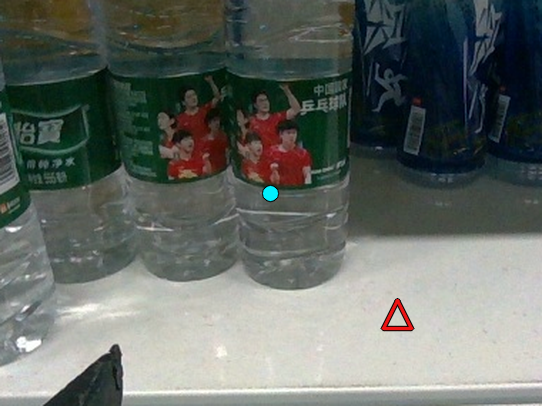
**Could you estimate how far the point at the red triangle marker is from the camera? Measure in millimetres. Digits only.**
291

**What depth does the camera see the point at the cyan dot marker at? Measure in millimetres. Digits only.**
287

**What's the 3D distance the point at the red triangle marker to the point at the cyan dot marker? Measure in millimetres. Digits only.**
92

